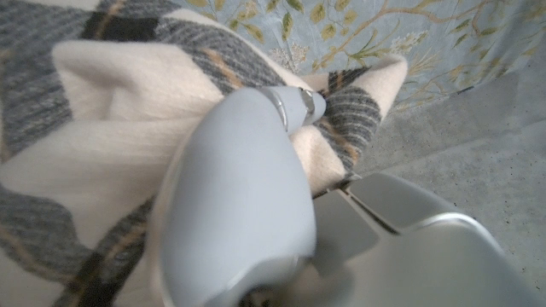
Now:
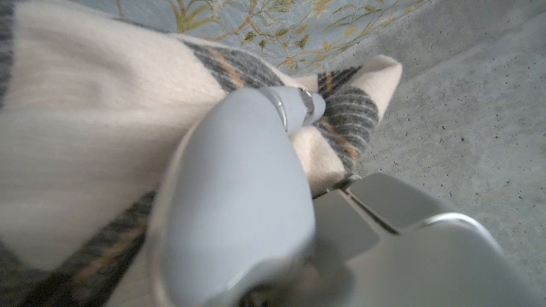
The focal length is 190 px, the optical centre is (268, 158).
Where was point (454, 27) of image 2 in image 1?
[456, 119]
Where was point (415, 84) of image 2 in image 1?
[423, 160]
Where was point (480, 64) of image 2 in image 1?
[480, 152]
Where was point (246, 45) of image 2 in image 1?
hidden
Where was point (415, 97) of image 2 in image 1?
[423, 170]
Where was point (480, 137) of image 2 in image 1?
[484, 217]
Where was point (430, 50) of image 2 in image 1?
[436, 134]
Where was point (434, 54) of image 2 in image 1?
[440, 137]
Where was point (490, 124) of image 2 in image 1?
[492, 206]
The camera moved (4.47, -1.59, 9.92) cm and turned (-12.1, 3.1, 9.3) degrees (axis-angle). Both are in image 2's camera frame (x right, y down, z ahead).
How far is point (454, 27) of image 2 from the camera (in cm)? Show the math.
Match in image 1: (456, 119)
Lens distortion: small, but non-square pixels can throw off triangulation
Depth by eye ≈ 58.8 cm
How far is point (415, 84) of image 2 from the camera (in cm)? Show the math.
Match in image 1: (423, 160)
Lens distortion: small, but non-square pixels can throw off triangulation
Depth by eye ≈ 63.2 cm
